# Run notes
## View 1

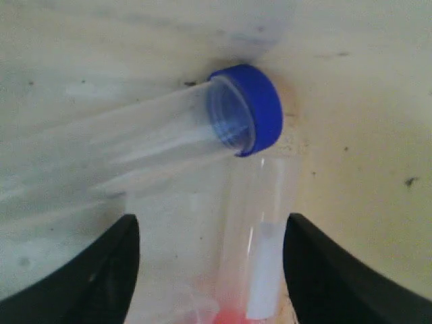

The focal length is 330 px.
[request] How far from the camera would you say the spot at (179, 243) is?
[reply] 0.150 meters.
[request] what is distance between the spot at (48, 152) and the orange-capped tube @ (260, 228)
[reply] 0.103 meters.
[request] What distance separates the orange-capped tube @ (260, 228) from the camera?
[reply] 0.168 meters.
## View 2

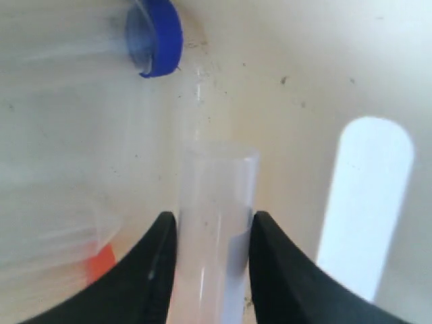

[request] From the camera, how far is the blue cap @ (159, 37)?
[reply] 0.148 meters.
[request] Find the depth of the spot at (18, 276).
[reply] 0.164 meters.
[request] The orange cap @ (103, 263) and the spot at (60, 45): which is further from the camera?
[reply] The orange cap @ (103, 263).
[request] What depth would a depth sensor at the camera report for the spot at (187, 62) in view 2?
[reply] 0.176 meters.
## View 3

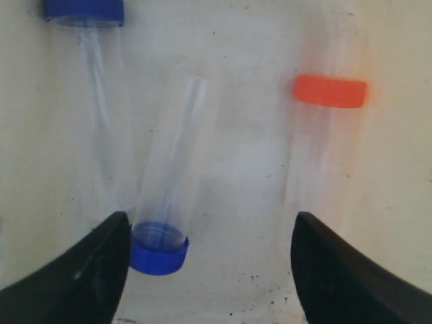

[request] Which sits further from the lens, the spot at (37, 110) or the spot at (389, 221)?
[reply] The spot at (389, 221).
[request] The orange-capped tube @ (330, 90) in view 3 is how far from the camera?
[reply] 0.164 meters.
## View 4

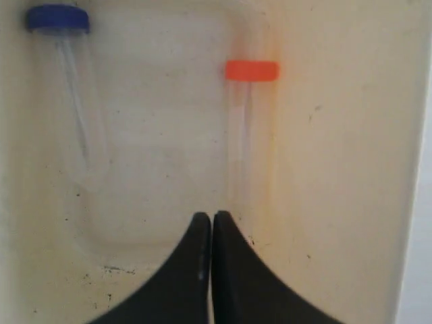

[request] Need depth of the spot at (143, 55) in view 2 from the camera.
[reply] 0.162 meters.
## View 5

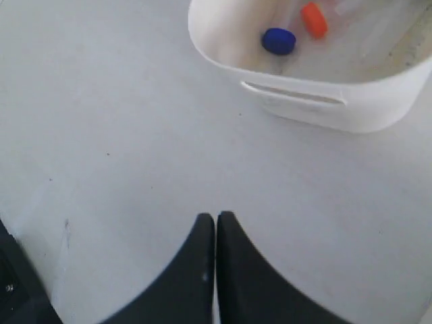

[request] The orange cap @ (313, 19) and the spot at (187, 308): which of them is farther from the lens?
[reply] The orange cap @ (313, 19).
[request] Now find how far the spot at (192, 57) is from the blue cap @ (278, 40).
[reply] 0.127 meters.
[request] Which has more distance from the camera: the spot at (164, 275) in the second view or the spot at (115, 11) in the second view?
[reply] The spot at (115, 11) in the second view.
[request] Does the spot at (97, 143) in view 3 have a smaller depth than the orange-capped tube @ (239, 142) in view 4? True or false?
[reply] True.
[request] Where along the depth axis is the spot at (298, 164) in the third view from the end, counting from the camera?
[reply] 0.195 meters.
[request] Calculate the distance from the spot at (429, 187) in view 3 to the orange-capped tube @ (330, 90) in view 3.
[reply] 0.097 meters.
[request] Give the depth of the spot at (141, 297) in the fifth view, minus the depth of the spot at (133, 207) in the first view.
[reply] -0.068 meters.
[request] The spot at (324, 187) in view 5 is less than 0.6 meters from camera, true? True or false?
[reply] True.
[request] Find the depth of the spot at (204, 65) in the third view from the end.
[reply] 0.180 meters.
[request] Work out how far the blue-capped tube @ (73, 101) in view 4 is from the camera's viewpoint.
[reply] 0.231 meters.
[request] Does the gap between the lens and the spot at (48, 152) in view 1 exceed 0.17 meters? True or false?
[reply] False.
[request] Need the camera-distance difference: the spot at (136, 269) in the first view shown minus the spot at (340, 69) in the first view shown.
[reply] -0.042 meters.
